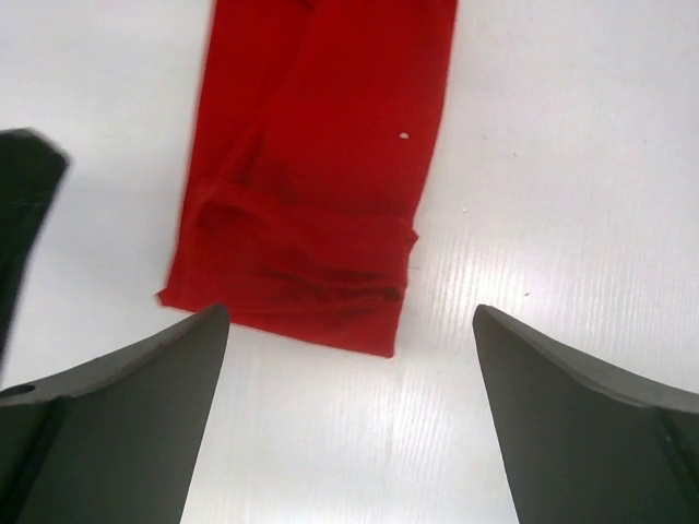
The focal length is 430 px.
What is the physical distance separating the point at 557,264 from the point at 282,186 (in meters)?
0.205

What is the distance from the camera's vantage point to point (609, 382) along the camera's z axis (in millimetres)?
82

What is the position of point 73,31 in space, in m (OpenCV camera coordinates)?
(-0.211, -0.180, 0.321)

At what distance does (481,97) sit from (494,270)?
0.126m

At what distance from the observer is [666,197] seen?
1.001ft

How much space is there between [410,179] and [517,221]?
0.084 metres

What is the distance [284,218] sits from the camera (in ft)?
0.905

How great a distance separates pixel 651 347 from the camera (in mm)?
308

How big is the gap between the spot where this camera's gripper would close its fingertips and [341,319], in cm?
14.3

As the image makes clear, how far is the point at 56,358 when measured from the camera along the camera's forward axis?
12.93 inches

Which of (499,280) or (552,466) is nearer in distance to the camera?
(552,466)

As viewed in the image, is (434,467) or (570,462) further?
(434,467)

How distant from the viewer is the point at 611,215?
1.008 ft

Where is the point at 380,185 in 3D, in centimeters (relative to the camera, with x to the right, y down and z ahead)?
(2.1, -5.9, 30.2)

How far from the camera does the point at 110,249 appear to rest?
324 millimetres

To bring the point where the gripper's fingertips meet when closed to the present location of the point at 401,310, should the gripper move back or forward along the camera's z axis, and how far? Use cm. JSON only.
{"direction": "forward", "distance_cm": 14.1}

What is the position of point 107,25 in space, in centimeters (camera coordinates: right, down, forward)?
(-18.5, -18.4, 32.0)

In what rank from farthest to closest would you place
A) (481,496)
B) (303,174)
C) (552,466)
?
(481,496) > (303,174) > (552,466)

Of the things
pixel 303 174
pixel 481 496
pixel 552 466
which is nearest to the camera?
pixel 552 466

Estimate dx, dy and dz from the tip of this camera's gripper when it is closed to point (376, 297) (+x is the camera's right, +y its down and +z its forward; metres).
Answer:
(0.018, 0.002, 0.128)

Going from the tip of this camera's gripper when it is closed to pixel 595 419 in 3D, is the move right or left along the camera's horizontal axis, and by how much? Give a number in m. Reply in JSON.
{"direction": "right", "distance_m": 0.045}

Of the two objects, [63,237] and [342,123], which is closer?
[342,123]

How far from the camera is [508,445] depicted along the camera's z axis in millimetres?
118

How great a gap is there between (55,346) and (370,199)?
26.9 centimetres

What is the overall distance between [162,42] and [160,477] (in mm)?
325

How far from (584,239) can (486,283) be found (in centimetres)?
7.8

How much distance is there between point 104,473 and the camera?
78 millimetres
